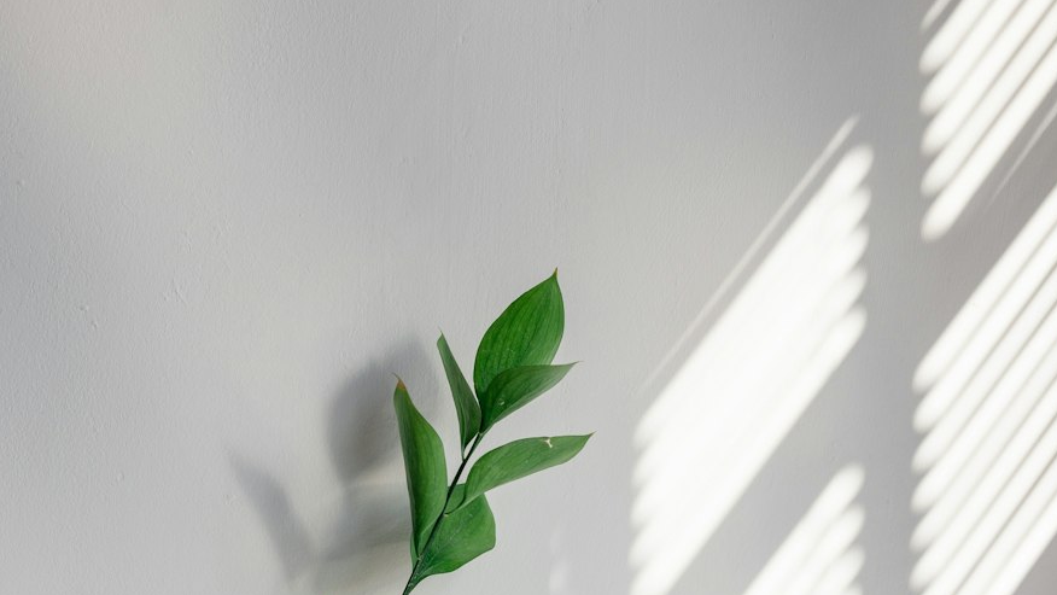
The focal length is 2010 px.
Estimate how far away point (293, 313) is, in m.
1.047
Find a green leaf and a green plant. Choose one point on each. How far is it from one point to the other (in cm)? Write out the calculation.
Green leaf: at (420, 467), depth ≈ 101.1 cm
Green plant: at (437, 531), depth ≈ 101.4 cm
Offset across the image ≈ 3.4 cm
Depth offset = 101.4 − 101.1 = 0.3 cm
Straight-line distance = √(offset across the image² + depth offset²) = √(3.4² + 0.3²) = 3.4 cm
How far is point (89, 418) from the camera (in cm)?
103.4
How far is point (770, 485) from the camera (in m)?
1.092
